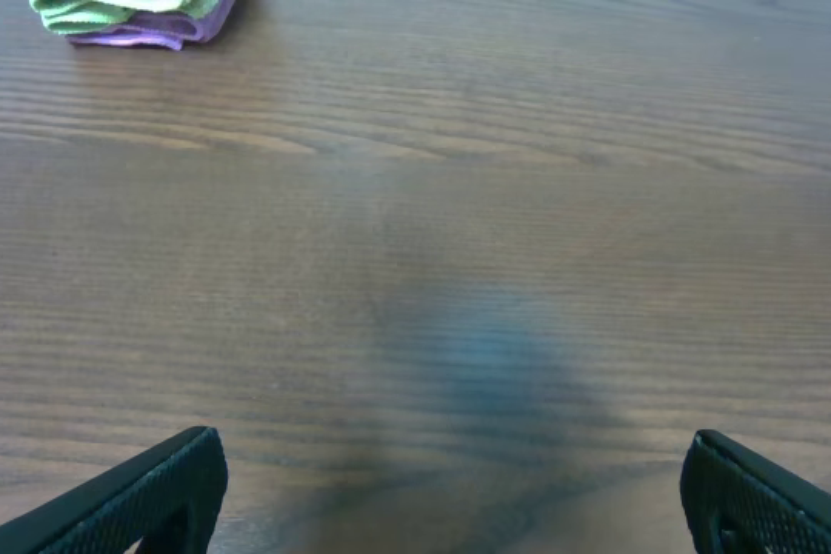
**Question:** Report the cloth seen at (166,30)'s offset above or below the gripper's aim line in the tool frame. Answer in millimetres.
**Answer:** 75 mm up

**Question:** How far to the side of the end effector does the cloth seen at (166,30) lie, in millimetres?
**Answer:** 185 mm left

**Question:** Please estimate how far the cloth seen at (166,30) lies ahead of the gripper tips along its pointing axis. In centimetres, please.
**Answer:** Approx. 29.0 cm

